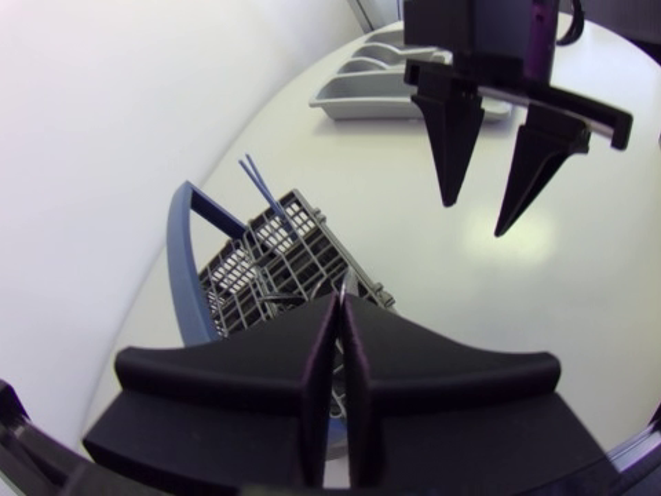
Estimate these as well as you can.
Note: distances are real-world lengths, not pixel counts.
- Measure the straight-line distance from the point at [227, 155] to the point at [506, 318]. Spell it out.
- sixty-nine centimetres
- Estimate the camera's range to the point at [227, 155]. Spell it out.
- seventy-two centimetres
- camera to the point at [448, 81] longer than camera to the point at [506, 318]? (yes/no)
- no
- Say which is more distant from the camera: the point at [292, 200] or the point at [444, 86].
- the point at [292, 200]
- Find the distance between the point at [448, 81] and the point at [292, 200]. Spell it out.
- eighteen centimetres
- please estimate depth for the point at [569, 287]
Spell it out.
- twenty-three centimetres
